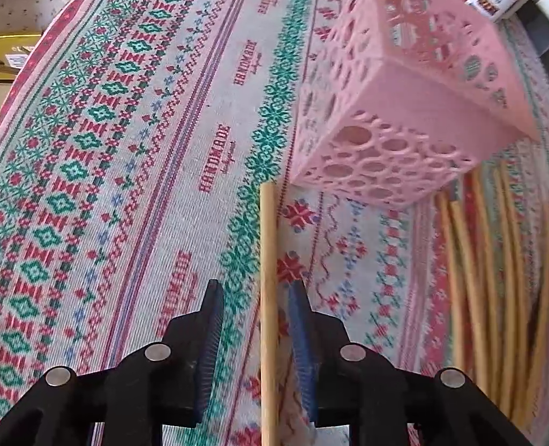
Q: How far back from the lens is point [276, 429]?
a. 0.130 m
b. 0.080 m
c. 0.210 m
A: a
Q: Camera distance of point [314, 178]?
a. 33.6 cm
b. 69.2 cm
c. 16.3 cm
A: c
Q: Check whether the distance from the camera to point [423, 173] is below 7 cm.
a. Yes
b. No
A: b
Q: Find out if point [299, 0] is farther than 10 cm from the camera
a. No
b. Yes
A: b
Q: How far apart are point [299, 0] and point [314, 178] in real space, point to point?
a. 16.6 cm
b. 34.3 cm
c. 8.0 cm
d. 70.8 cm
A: a
